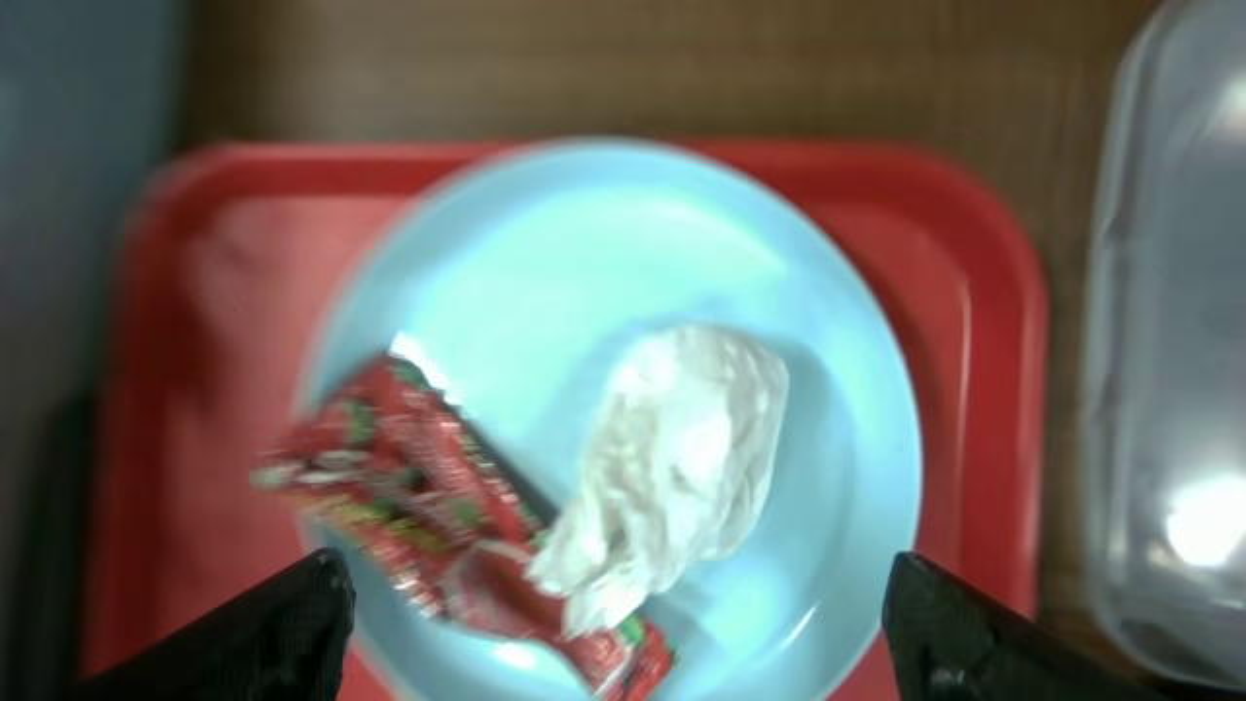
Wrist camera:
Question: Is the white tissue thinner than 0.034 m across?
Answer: no

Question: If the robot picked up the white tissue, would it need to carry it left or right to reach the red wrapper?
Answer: left

